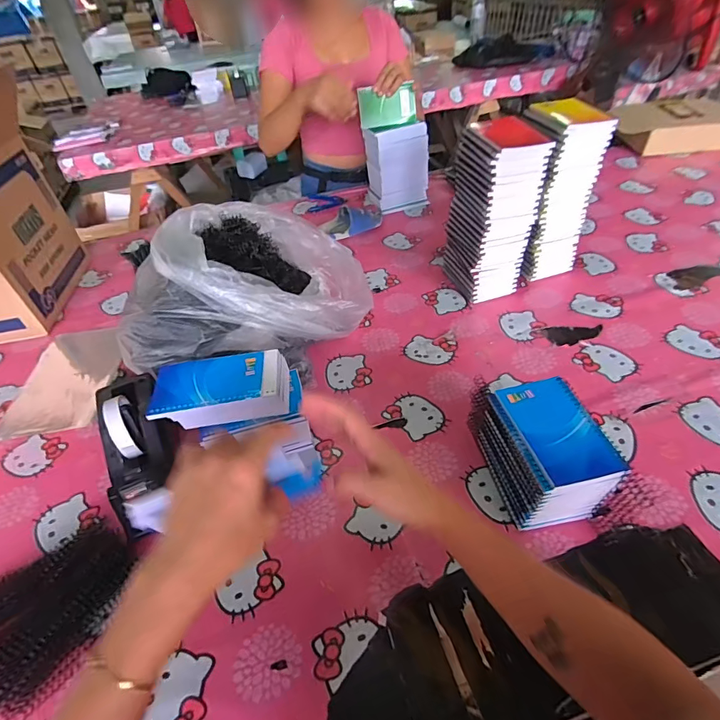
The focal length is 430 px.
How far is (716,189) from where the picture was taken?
1.10 meters

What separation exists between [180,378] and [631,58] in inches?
94.56

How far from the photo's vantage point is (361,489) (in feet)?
1.24

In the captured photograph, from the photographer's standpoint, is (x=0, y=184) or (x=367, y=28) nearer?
(x=0, y=184)

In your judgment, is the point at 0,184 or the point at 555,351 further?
the point at 0,184

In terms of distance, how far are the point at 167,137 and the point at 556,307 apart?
1883 mm

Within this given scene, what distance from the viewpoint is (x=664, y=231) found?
94.4 centimetres

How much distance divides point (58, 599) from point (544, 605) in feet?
1.61

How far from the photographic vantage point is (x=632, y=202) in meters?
1.09

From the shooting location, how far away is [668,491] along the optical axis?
53.4cm

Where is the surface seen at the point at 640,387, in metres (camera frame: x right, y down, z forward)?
(0.428, 0.042, 0.660)

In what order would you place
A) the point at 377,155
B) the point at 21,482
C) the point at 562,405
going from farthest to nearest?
1. the point at 377,155
2. the point at 21,482
3. the point at 562,405

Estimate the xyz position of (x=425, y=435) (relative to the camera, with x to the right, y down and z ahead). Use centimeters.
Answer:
(9.5, 11.0, 62.4)

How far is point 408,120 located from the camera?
3.466 ft

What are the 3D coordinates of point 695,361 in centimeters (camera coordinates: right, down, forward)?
(53.7, 0.2, 69.2)

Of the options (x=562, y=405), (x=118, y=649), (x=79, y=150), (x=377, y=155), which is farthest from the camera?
(x=79, y=150)

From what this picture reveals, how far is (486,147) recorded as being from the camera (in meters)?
0.64

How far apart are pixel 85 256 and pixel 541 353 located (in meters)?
1.09

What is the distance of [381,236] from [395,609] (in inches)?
32.71

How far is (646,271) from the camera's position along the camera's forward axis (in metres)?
0.88

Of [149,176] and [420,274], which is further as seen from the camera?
[149,176]

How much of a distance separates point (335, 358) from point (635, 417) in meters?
0.47

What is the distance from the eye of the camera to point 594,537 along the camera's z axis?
1.623 feet
